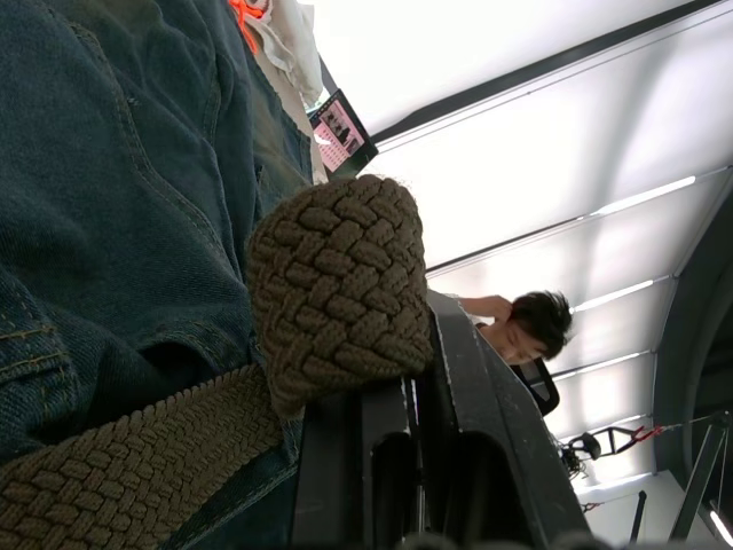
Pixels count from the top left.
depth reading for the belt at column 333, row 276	7cm
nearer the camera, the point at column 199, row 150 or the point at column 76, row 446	the point at column 76, row 446
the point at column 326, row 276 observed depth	7cm
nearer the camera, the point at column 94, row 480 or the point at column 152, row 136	the point at column 94, row 480
